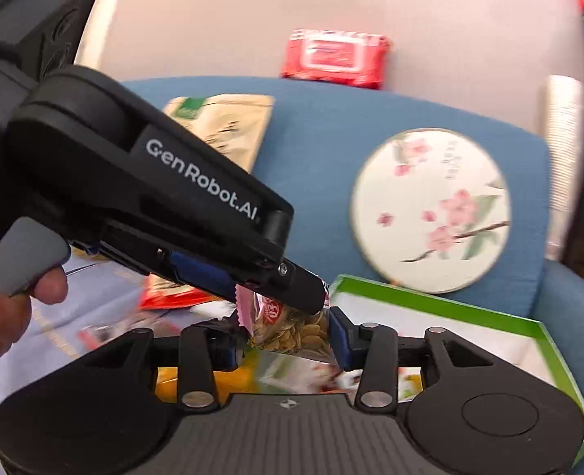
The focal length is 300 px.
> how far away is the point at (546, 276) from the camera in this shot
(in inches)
Roughly 12.1 inches from the viewpoint.
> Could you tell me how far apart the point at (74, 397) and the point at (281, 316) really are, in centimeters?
I get 8.7 centimeters.
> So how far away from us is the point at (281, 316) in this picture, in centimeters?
Somewhere near 12.2 centimeters.
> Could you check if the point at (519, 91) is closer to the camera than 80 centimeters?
Yes.
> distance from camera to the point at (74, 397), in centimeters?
Estimated at 4.7 centimeters.
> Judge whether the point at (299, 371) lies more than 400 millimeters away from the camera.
No.
